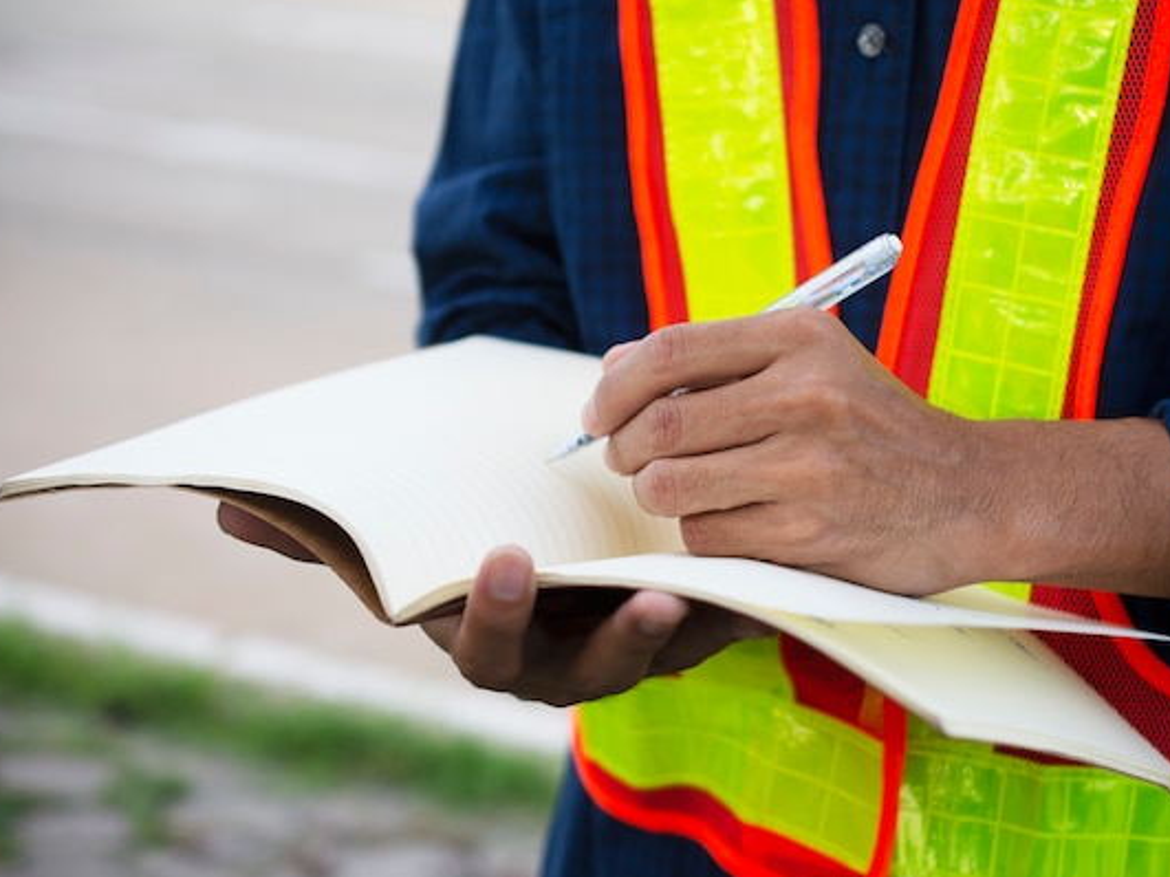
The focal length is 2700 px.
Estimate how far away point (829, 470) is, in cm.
89.3
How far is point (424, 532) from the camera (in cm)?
90.7
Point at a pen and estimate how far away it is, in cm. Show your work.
Location: (809, 296)
Edge pixels: (549, 459), (897, 243)
Size in pixels = sqrt((897 - 549)**2 + (459 - 243)**2) = 410 px
Real size ~ 13.8 cm
Depth = focal length * real size / size in pixels = 2700 * 13.8 / 410 = 90.9 cm
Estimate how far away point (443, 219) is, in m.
1.17
